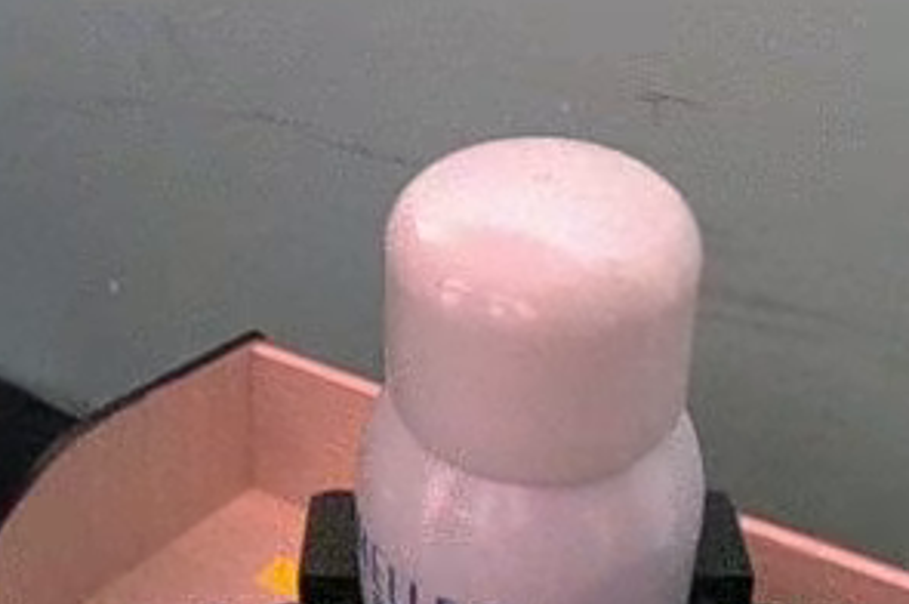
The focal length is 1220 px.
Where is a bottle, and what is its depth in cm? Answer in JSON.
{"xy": [528, 488], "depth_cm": 12.4}
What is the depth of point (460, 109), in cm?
43.4
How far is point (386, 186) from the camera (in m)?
0.462
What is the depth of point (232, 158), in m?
0.507
